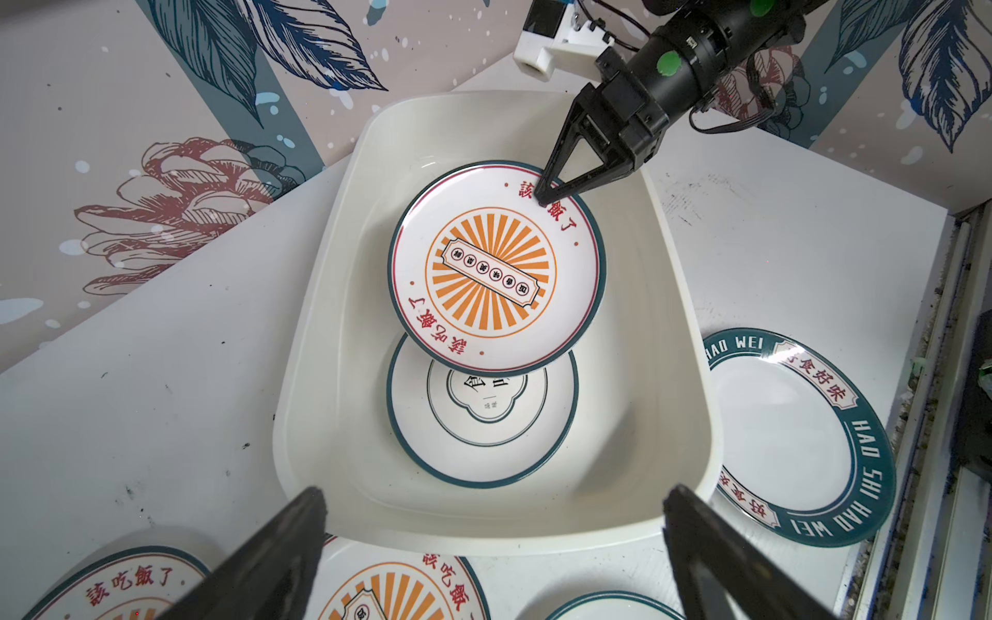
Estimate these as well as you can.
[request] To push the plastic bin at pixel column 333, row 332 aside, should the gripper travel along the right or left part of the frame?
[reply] left
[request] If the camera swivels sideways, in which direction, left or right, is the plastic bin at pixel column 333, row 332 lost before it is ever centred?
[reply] right
